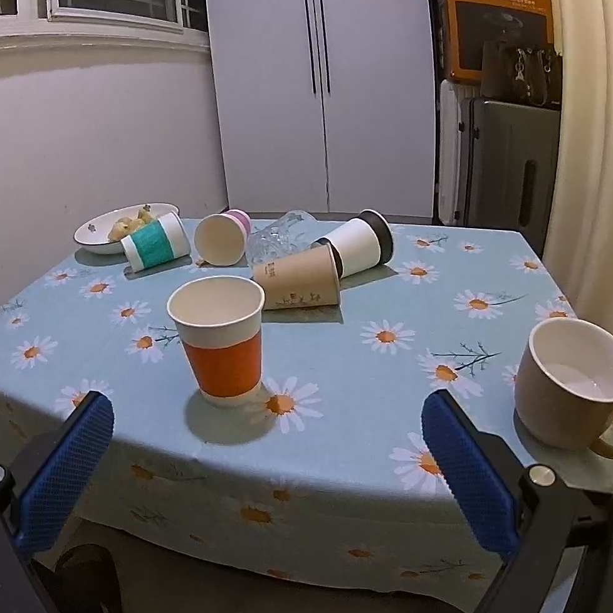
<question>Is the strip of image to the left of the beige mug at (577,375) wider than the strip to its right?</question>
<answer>Yes.</answer>
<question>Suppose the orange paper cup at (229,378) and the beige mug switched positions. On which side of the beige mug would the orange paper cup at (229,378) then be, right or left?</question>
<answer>Right.</answer>
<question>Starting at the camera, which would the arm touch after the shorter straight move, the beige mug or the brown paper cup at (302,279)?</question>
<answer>The beige mug.</answer>
